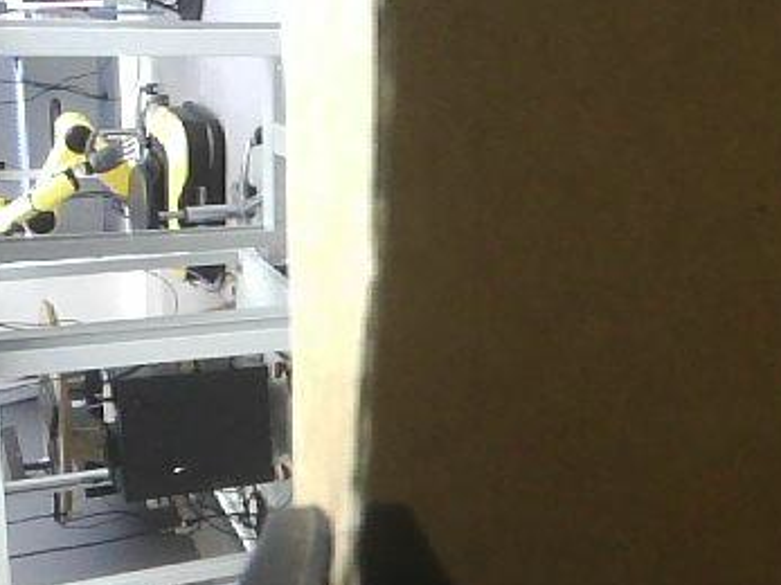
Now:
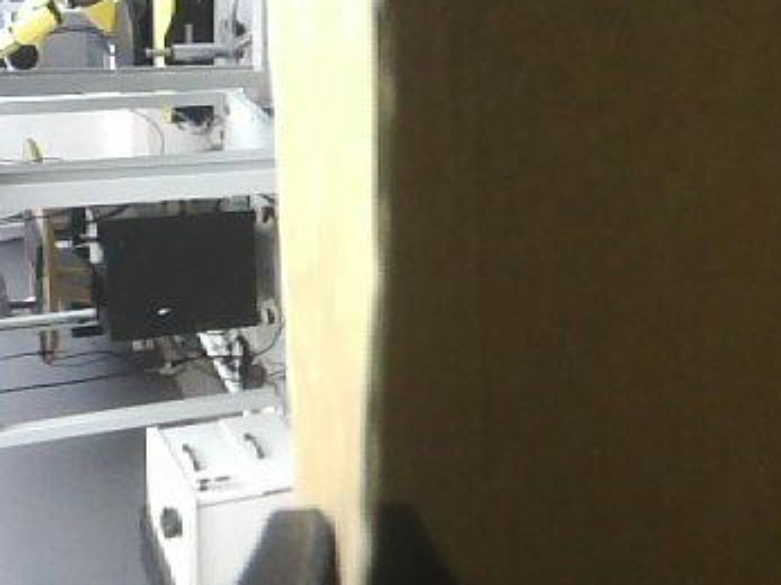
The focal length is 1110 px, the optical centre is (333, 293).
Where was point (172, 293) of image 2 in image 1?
[187, 450]
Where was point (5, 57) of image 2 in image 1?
[23, 223]
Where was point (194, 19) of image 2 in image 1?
[207, 182]
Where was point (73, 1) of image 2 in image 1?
[90, 168]
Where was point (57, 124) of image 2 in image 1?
[73, 287]
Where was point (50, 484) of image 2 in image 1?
out of view
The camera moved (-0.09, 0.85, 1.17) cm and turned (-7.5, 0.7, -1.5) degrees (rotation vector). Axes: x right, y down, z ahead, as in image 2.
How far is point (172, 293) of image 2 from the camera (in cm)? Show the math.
Match in image 1: (187, 450)
Lens distortion: small
Without the rotation = (187, 450) rotated by (7.5, -0.7, 1.5) degrees = (172, 300)
Parallax in y = 300 - 293 = 7 px, too small to triangulate
Depth by eye: about 141.0 cm
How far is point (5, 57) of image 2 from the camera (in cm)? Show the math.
Match in image 1: (23, 223)
Lens distortion: small
Without the rotation = (23, 223) rotated by (7.5, -0.7, 1.5) degrees = (7, 66)
Parallax in y = 66 - 57 = 9 px, too small to triangulate
Depth by eye: about 168.7 cm
